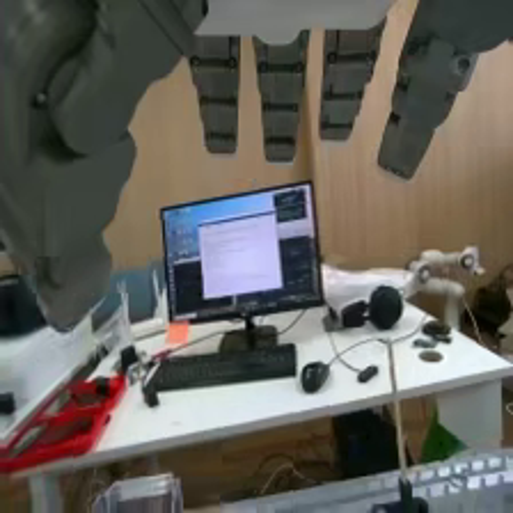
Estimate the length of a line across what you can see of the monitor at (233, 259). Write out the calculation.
Real span: about 52.1 cm
Opposite edges: (167, 267), (317, 250)
Span in the image = sqrt((317 - 167)^2 + (267 - 250)^2) = 151 px
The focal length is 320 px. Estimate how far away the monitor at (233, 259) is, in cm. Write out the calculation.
Depth = focal length * real span / span in the image = 320 * 52.1 / 151 = 110.4 cm
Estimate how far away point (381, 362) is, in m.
0.85
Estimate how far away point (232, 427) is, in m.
0.71
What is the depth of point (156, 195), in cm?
269.3
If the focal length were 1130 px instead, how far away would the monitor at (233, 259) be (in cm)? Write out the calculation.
Depth = focal length * real span / span in the image = 1130 * 52.1 / 151 = 389.9 cm
